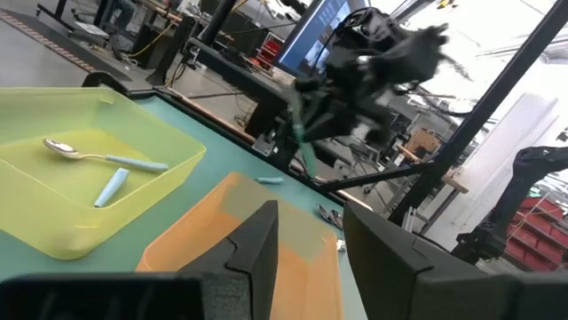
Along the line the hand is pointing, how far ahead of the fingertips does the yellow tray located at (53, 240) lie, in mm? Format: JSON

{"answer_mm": 116}

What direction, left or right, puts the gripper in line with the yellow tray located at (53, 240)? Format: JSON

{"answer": "left"}

